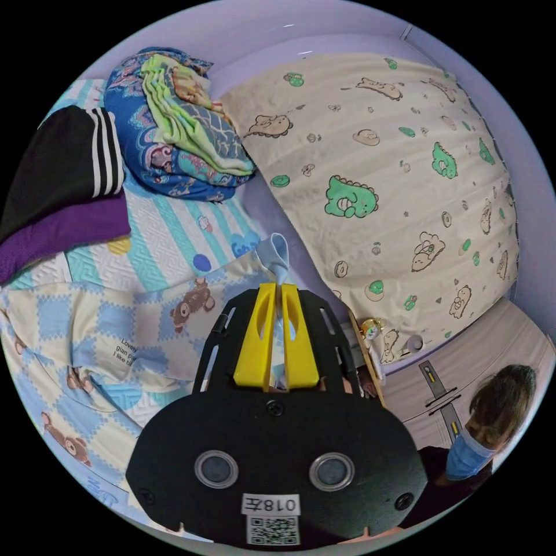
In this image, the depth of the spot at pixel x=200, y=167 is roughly 0.467 m.
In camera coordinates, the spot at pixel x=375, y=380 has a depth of 0.726 m.
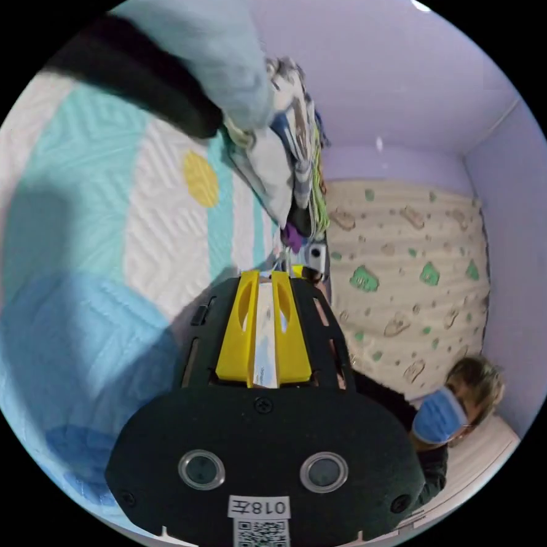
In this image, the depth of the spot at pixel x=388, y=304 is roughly 1.469 m.
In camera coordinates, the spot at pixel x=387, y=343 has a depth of 1.484 m.
